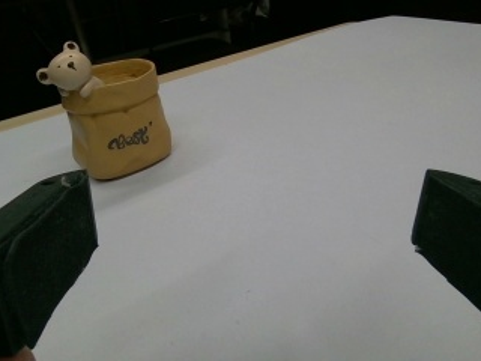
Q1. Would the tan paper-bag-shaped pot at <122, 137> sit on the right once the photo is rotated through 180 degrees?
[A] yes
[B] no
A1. A

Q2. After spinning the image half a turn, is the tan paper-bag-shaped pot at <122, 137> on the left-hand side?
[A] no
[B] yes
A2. A

